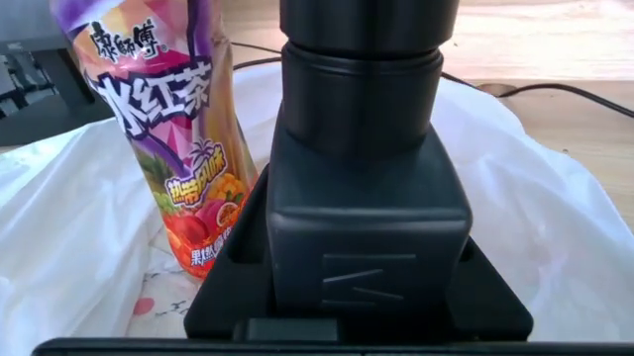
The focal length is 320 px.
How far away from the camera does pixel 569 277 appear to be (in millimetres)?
114

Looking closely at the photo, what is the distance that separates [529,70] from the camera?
381 mm

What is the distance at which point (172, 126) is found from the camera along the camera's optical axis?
0.437ft

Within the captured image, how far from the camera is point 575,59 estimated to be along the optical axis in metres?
0.36

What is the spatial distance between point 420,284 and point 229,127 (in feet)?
0.39

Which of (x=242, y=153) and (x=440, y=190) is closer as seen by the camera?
(x=440, y=190)

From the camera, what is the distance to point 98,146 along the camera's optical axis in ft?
0.64

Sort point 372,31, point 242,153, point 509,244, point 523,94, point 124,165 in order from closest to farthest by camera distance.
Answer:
1. point 372,31
2. point 509,244
3. point 242,153
4. point 124,165
5. point 523,94

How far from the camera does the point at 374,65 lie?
0.174ft

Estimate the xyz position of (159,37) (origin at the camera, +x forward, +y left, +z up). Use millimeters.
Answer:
(114, 54, 49)

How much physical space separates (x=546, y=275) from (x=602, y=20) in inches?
14.31

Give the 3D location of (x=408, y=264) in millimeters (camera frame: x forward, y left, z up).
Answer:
(57, -17, -16)

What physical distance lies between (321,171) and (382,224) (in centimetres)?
1.5

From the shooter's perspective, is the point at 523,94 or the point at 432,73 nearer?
the point at 432,73

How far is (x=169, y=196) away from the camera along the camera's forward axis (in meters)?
0.16

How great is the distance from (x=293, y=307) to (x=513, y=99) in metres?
0.37

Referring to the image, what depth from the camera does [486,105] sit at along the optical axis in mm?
174

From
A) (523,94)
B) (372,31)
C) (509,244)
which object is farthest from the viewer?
(523,94)

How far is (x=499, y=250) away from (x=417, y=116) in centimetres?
10.2

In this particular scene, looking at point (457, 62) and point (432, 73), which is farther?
point (457, 62)

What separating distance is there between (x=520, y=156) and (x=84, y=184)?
238 millimetres

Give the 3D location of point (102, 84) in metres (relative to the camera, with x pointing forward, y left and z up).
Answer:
(0.120, 0.079, 0.034)

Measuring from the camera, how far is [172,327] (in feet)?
0.57
